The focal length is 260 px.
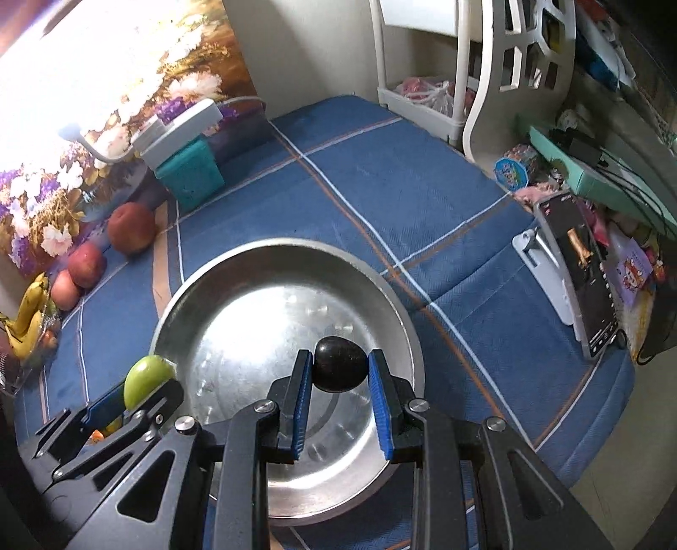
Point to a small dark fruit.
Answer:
[339, 369]

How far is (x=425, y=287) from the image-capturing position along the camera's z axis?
0.220m

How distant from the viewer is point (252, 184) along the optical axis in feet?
1.030

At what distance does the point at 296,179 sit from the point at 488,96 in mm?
276

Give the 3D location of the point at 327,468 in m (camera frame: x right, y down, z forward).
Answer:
(-0.007, 0.135, 0.164)

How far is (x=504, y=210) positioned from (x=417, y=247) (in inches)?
5.11

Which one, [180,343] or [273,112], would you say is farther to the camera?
[273,112]

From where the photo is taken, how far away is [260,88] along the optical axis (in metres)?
0.352

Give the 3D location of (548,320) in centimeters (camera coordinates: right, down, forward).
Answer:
(20.1, 2.9, 18.7)

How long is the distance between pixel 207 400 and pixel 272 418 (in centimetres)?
16.9

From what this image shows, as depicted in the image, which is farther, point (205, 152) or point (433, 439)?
point (205, 152)

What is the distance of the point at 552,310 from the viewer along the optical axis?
190mm

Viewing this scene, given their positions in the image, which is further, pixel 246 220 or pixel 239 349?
pixel 246 220

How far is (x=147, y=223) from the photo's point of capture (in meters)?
0.283

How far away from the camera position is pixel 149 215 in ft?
0.942

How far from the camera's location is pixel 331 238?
0.255 meters

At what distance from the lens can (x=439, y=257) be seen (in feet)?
0.760

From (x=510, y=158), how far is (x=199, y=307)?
40.2 cm
